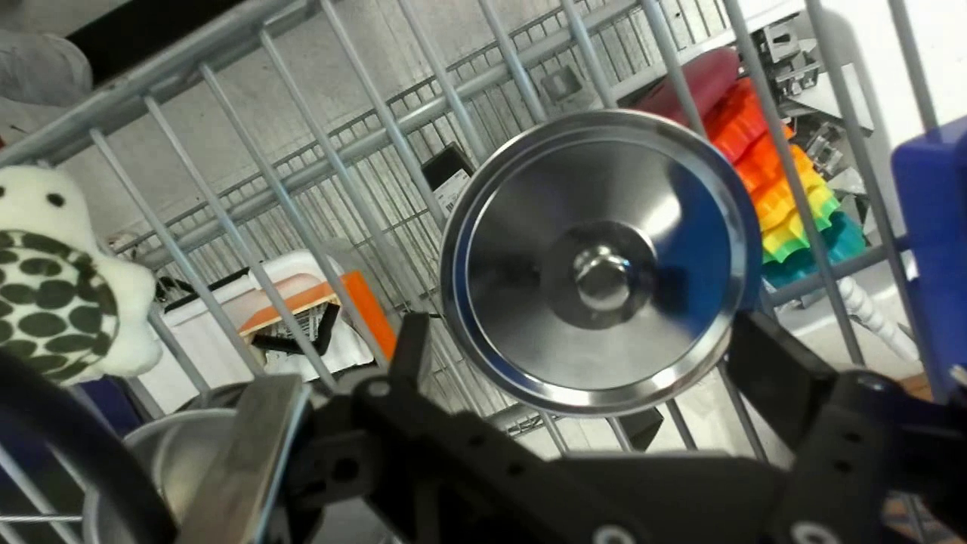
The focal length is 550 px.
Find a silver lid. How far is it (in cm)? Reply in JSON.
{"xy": [602, 258], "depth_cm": 18.2}
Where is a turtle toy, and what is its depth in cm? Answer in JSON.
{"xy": [75, 293], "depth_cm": 15.7}
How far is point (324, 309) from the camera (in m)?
0.581
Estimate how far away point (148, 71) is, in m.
0.161
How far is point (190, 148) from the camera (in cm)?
87.5
